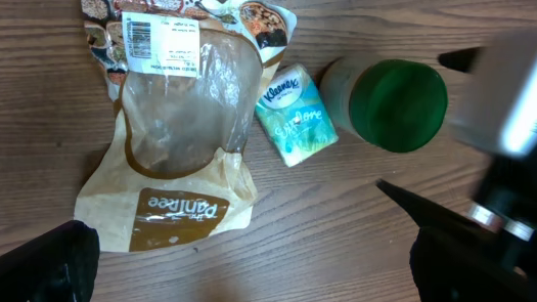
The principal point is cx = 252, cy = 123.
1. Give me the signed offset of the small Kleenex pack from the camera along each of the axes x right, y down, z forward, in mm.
31, -12, 273
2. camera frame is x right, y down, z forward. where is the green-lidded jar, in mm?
90, -21, 227
